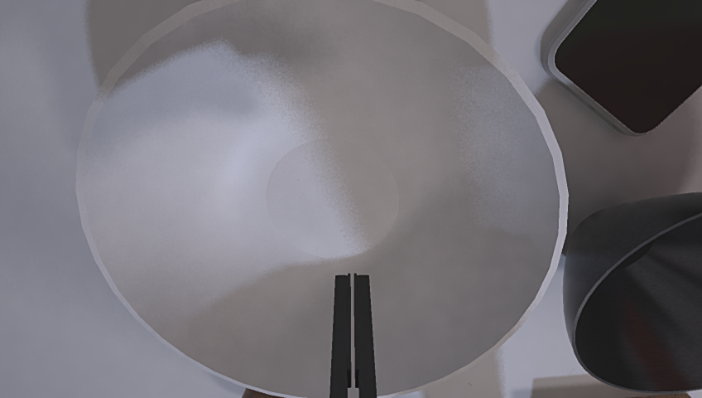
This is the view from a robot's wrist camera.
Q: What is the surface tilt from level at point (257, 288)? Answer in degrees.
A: 43°
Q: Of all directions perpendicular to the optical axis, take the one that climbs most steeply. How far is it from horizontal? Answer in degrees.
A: 26°
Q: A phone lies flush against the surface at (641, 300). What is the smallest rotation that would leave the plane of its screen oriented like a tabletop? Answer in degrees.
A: 55°
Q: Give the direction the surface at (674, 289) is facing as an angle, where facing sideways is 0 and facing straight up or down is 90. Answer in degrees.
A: 34°
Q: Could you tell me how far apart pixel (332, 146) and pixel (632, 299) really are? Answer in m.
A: 0.208 metres
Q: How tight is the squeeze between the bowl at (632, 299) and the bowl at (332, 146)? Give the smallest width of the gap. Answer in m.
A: 0.018 metres
